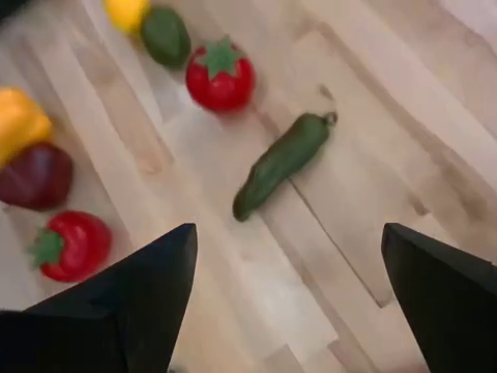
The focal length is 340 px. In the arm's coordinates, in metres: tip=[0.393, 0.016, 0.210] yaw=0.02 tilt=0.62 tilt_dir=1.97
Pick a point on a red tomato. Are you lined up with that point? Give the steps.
Red tomato: at (221, 78)
Spot straight below the gripper: (336, 252)
Error right in the image ~ -0.092 m
Error up in the image ~ 0.153 m
Image right, in the arm's axes = (cos(yaw), sin(yaw)) = (cos(0.02), sin(0.02)) = (1.000, 0.020)
Image up, in the arm's axes = (-sin(yaw), cos(yaw)) = (-0.020, 1.000)
Move = error right * image right + error up * image up = -0.092 * (1.000, 0.020) + 0.153 * (-0.020, 1.000) = (-0.095, 0.151) m
Target = tip + move = (0.393, 0.016) + (-0.095, 0.151) = (0.298, 0.167) m
Distance to move = sqrt((-0.095)**2 + 0.151**2) = 0.178 m
Lined up (within 0.02 m)? 0.178 >= 0.02, so no
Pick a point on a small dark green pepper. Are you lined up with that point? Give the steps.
Small dark green pepper: at (290, 153)
Spot straight below the gripper: (336, 252)
Error right in the image ~ -0.036 m
Error up in the image ~ 0.088 m
Image right, in the arm's axes = (cos(yaw), sin(yaw)) = (cos(0.02), sin(0.02)) = (1.000, 0.020)
Image up, in the arm's axes = (-sin(yaw), cos(yaw)) = (-0.020, 1.000)
Move = error right * image right + error up * image up = -0.036 * (1.000, 0.020) + 0.088 * (-0.020, 1.000) = (-0.038, 0.087) m
Target = tip + move = (0.393, 0.016) + (-0.038, 0.087) = (0.355, 0.103) m
Distance to move = sqrt((-0.038)**2 + 0.087**2) = 0.095 m
Lined up (within 0.02 m)? 0.095 >= 0.02, so no
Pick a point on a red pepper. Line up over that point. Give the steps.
Red pepper: at (34, 177)
Spot straight below the gripper: (336, 252)
Error right in the image ~ -0.296 m
Error up in the image ~ 0.073 m
Image right, in the arm's axes = (cos(yaw), sin(yaw)) = (cos(0.02), sin(0.02)) = (1.000, 0.020)
Image up, in the arm's axes = (-sin(yaw), cos(yaw)) = (-0.020, 1.000)
Move = error right * image right + error up * image up = -0.296 * (1.000, 0.020) + 0.073 * (-0.020, 1.000) = (-0.297, 0.067) m
Target = tip + move = (0.393, 0.016) + (-0.297, 0.067) = (0.096, 0.083) m
Distance to move = sqrt((-0.297)**2 + 0.067**2) = 0.304 m
Lined up already (within 0.02 m)? 0.304 >= 0.02, so no
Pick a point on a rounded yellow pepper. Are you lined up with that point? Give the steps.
Rounded yellow pepper: at (4, 122)
Spot straight below the gripper: (336, 252)
Error right in the image ~ -0.335 m
Error up in the image ~ 0.133 m
Image right, in the arm's axes = (cos(yaw), sin(yaw)) = (cos(0.02), sin(0.02)) = (1.000, 0.020)
Image up, in the arm's axes = (-sin(yaw), cos(yaw)) = (-0.020, 1.000)
Move = error right * image right + error up * image up = -0.335 * (1.000, 0.020) + 0.133 * (-0.020, 1.000) = (-0.338, 0.126) m
Target = tip + move = (0.393, 0.016) + (-0.338, 0.126) = (0.055, 0.142) m
Distance to move = sqrt((-0.338)**2 + 0.126**2) = 0.361 m
Lined up (within 0.02 m)? 0.361 >= 0.02, so no
